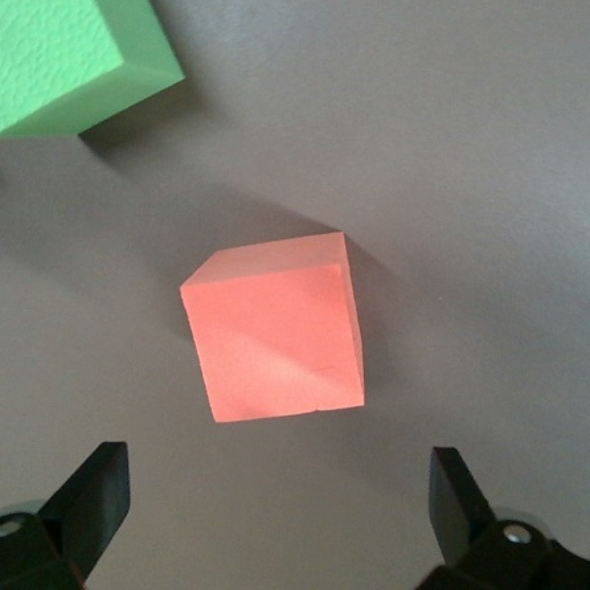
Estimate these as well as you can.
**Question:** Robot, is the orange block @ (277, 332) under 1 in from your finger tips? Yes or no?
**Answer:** no

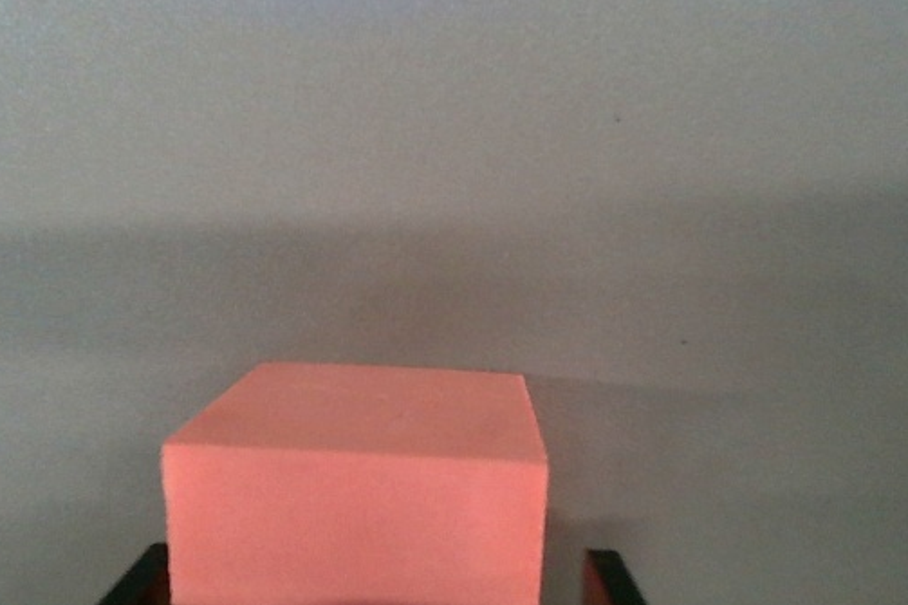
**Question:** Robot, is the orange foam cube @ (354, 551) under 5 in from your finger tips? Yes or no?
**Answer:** yes

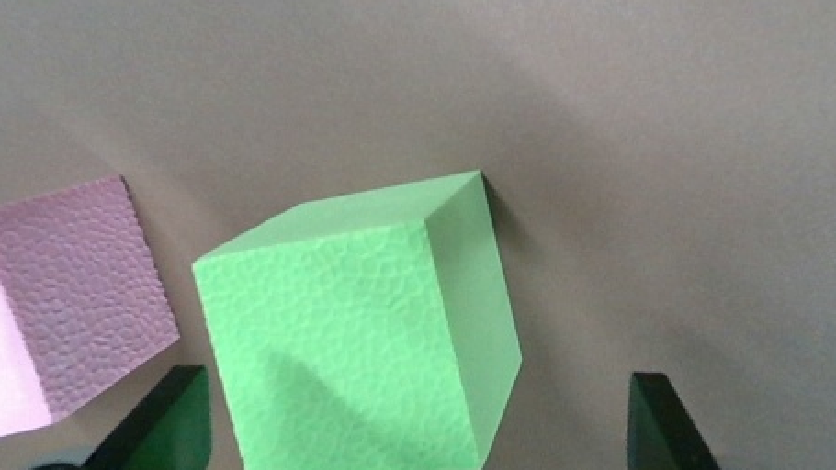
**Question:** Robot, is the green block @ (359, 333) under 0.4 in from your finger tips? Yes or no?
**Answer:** no

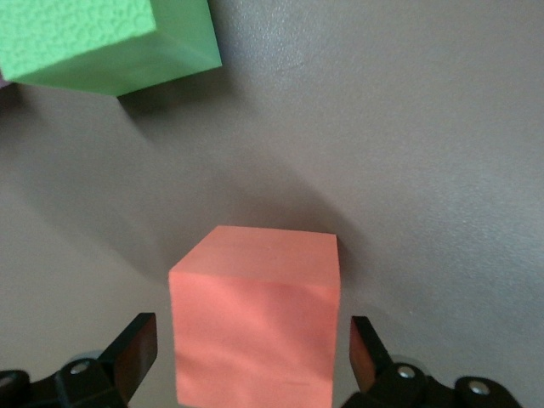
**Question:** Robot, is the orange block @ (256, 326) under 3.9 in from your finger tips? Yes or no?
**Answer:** yes

